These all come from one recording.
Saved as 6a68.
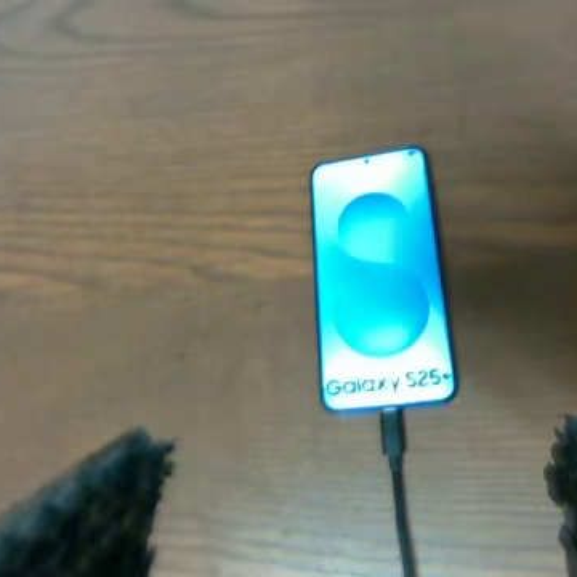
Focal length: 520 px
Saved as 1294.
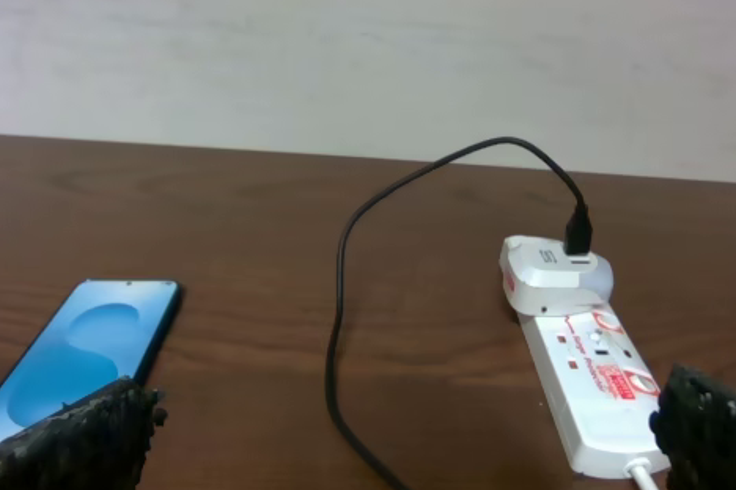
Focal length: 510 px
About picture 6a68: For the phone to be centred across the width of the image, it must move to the left.
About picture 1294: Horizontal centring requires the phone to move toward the right.
